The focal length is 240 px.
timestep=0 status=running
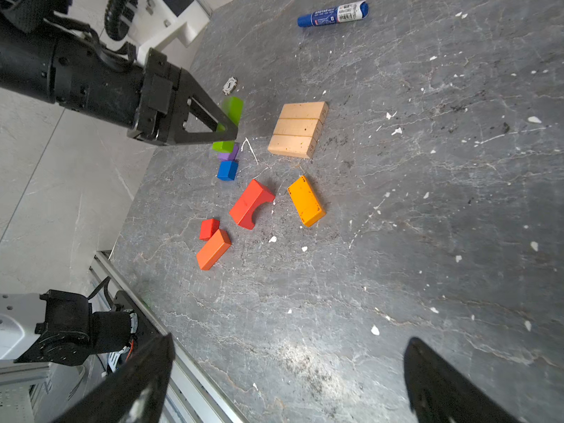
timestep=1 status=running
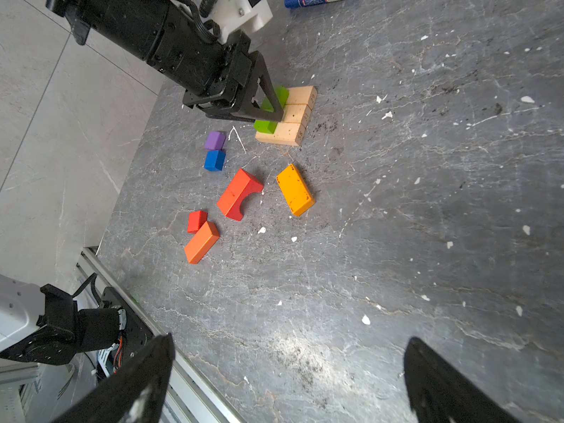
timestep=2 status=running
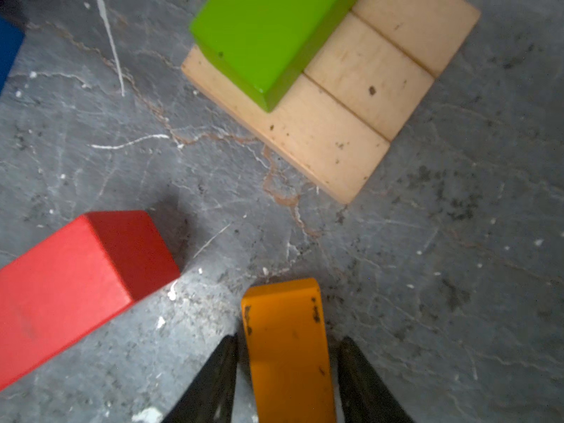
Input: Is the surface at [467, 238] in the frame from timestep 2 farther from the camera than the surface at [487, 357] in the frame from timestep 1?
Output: No
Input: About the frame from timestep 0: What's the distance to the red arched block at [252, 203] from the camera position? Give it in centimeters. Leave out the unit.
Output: 33.1
